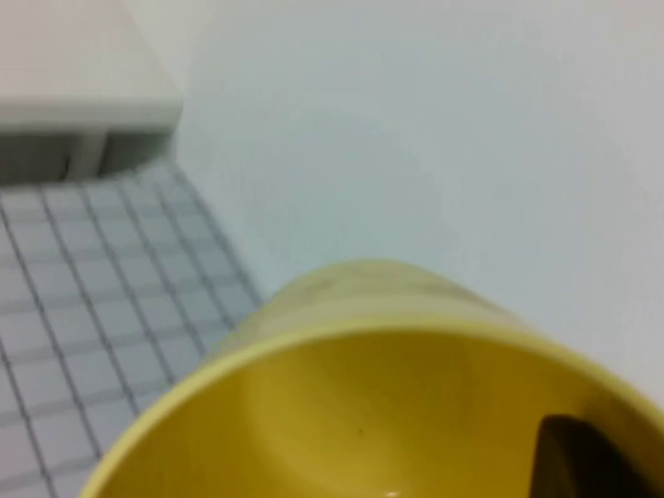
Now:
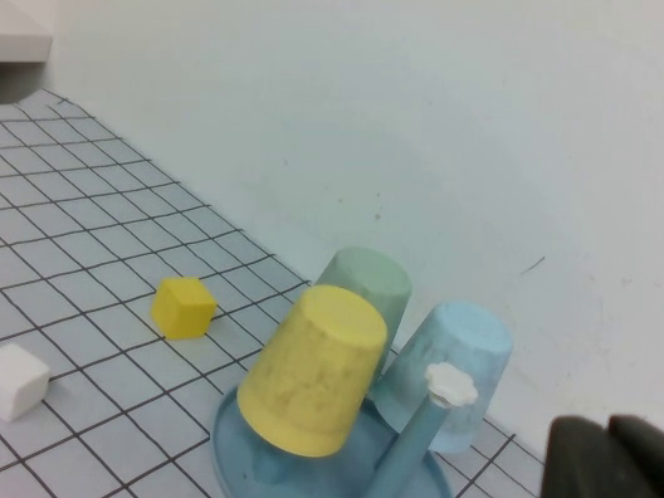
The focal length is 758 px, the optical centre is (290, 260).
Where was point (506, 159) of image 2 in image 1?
out of view
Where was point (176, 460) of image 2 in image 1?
out of view
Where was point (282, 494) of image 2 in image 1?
out of view
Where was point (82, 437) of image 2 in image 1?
out of view
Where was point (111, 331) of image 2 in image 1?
out of view
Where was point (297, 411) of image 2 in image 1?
out of view
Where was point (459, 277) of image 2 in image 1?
out of view
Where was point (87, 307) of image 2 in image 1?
out of view
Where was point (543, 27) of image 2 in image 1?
out of view
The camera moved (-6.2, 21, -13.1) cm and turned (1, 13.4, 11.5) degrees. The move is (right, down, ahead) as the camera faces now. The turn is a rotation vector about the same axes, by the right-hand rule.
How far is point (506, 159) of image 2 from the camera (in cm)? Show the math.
Match in image 1: out of view, so can't triangulate
Estimated depth: about 55.3 cm
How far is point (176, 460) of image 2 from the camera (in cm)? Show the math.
Match in image 1: out of view, so can't triangulate
Estimated depth: about 43.9 cm
